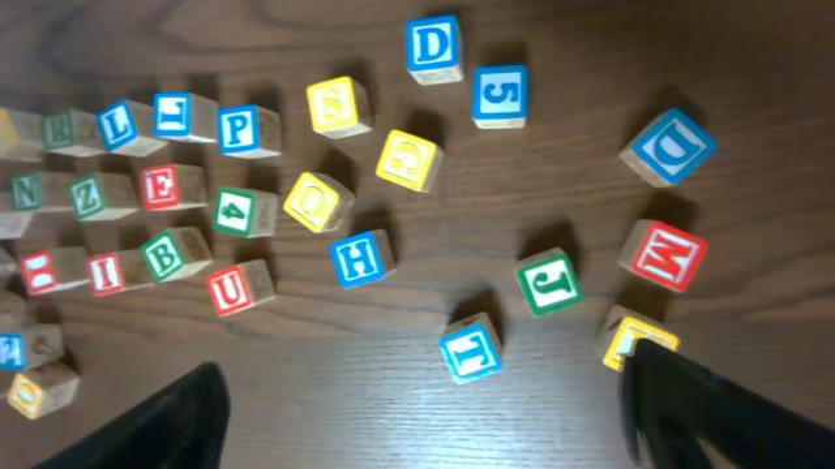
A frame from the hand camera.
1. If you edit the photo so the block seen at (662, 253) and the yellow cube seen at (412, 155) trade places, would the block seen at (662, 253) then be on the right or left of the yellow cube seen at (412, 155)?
left
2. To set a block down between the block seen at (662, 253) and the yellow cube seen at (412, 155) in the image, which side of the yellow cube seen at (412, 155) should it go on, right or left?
right
